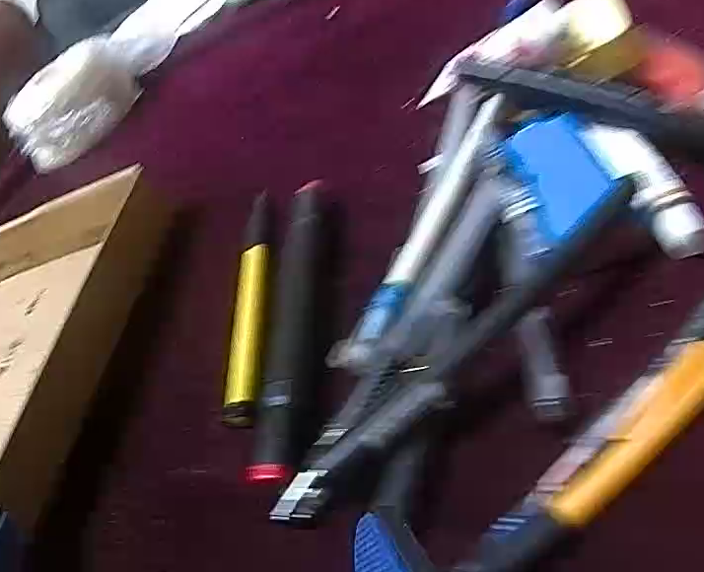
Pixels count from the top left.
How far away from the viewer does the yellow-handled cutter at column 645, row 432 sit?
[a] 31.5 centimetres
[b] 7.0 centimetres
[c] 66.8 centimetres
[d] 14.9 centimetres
d

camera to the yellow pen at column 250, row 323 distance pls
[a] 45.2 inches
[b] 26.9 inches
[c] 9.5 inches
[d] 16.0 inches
c

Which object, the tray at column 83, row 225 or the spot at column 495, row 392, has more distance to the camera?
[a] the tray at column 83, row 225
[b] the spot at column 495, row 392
a

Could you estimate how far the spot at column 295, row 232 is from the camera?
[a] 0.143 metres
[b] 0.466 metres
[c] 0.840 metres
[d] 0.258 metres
d

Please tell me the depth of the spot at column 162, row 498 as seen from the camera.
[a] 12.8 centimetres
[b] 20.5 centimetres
b

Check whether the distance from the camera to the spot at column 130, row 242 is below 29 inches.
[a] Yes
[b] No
a

